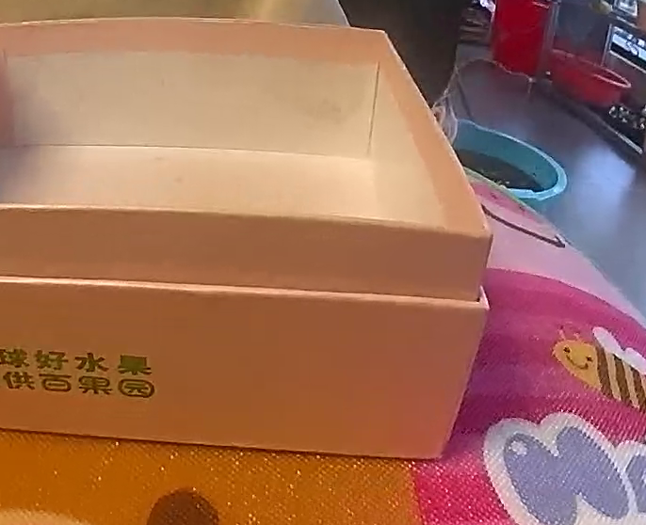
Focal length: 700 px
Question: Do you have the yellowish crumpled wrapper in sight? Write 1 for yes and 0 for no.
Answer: 0

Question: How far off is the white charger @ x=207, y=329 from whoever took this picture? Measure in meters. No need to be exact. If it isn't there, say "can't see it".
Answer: can't see it

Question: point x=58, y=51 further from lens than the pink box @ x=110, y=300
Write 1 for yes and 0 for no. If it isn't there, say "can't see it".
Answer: 1

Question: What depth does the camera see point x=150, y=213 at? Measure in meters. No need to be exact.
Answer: 0.15 meters.

